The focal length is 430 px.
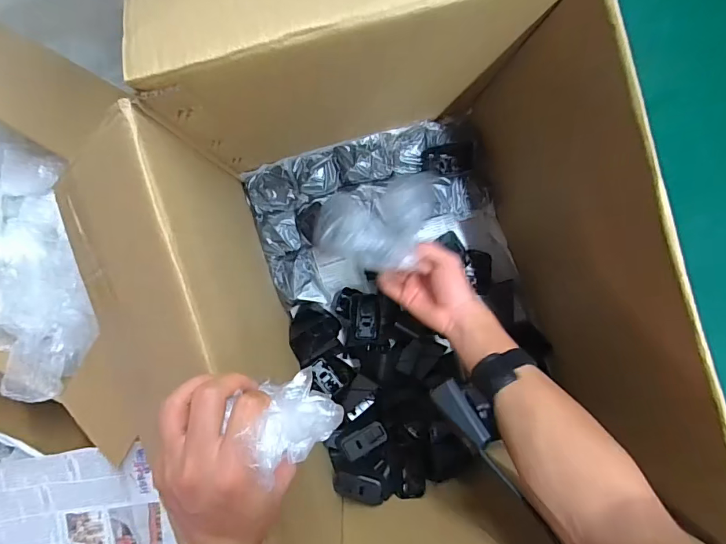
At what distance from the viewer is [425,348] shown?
65.3 centimetres

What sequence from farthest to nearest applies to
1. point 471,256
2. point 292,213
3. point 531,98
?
point 471,256 > point 292,213 > point 531,98

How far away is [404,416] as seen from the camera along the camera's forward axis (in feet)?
2.128

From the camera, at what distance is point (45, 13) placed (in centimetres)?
104.9

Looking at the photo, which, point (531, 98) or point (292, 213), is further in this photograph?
point (292, 213)

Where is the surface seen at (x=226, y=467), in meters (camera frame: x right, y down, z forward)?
(-0.085, 0.122, 0.270)

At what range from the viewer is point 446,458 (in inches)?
24.19

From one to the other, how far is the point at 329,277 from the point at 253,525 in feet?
1.411

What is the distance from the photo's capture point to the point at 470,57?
45.1 centimetres

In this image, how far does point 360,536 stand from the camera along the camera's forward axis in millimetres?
567

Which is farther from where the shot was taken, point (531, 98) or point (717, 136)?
point (717, 136)

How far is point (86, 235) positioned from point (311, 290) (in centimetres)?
30.5

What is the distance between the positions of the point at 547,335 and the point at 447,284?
10.26 inches

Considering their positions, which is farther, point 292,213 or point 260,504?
point 292,213

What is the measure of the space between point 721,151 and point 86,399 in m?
1.150

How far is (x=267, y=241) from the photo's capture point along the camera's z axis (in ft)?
2.076

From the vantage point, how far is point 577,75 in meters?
0.374

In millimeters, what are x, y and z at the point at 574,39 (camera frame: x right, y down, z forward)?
(176, -194, 360)

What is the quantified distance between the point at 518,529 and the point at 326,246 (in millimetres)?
382

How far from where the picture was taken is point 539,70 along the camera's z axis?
43.3cm

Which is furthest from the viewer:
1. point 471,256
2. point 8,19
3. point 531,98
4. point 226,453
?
point 8,19

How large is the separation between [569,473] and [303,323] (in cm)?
41.6

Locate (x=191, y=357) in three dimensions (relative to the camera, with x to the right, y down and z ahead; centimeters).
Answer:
(-12.8, 6.4, 32.4)
